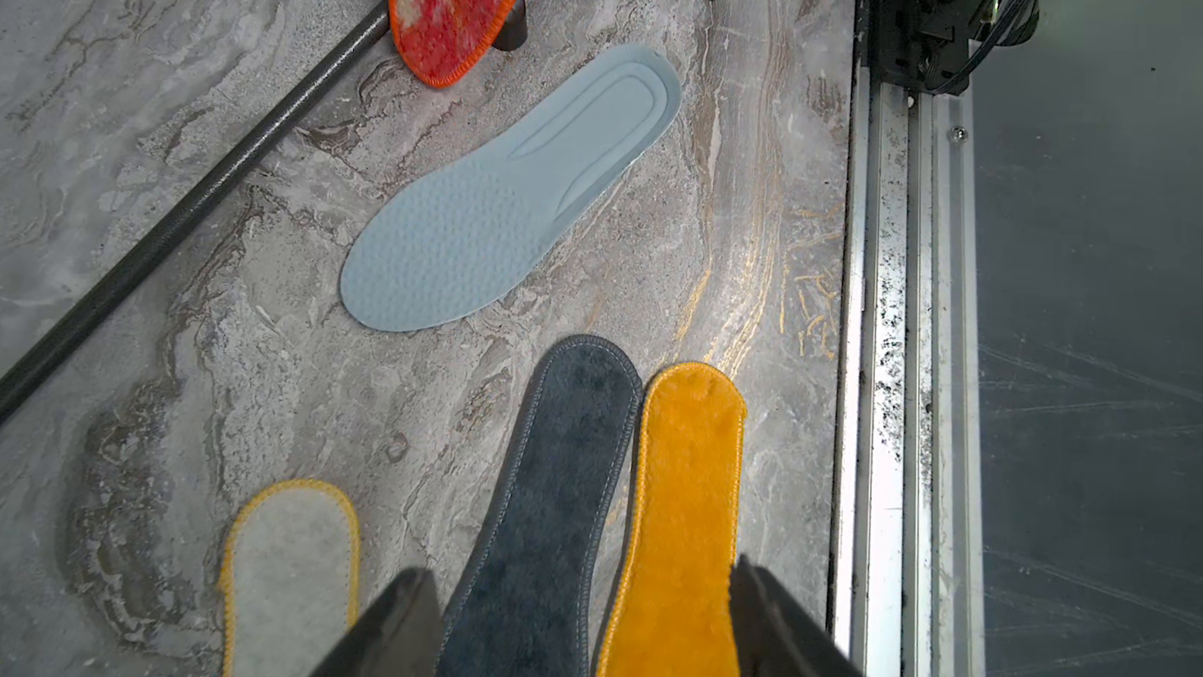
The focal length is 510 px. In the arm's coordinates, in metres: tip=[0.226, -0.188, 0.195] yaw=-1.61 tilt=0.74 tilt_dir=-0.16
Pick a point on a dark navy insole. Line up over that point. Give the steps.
Dark navy insole: pixel (540, 548)
Where the gripper would land: (552, 505)
Error right in the image ~ -0.006 m
Error up in the image ~ -0.020 m
Image right, in the arm's axes = (cos(yaw), sin(yaw)) = (cos(-1.61), sin(-1.61)) = (-0.039, -0.999)
Image up, in the arm's axes = (-sin(yaw), cos(yaw)) = (0.999, -0.039)
Move = error right * image right + error up * image up = -0.006 * (-0.039, -0.999) + (-0.020) * (0.999, -0.039) = (-0.020, 0.007) m
Goal = tip + move = (0.226, -0.188) + (-0.020, 0.007) = (0.206, -0.181) m
Distance to move = sqrt((-0.020)**2 + 0.007**2) = 0.021 m
Lined up to begin with (within 0.02 m)? 0.021 >= 0.02, so no
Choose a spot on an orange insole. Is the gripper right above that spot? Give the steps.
Orange insole: pixel (676, 548)
Where the gripper would land: (552, 505)
Error right in the image ~ 0.067 m
Error up in the image ~ -0.021 m
Image right, in the arm's axes = (cos(yaw), sin(yaw)) = (cos(-1.61), sin(-1.61)) = (-0.039, -0.999)
Image up, in the arm's axes = (-sin(yaw), cos(yaw)) = (0.999, -0.039)
Move = error right * image right + error up * image up = 0.067 * (-0.039, -0.999) + (-0.021) * (0.999, -0.039) = (-0.024, -0.066) m
Goal = tip + move = (0.226, -0.188) + (-0.024, -0.066) = (0.202, -0.254) m
Distance to move = sqrt((-0.024)**2 + (-0.066)**2) = 0.070 m
Lined up (within 0.02 m)? 0.070 >= 0.02, so no
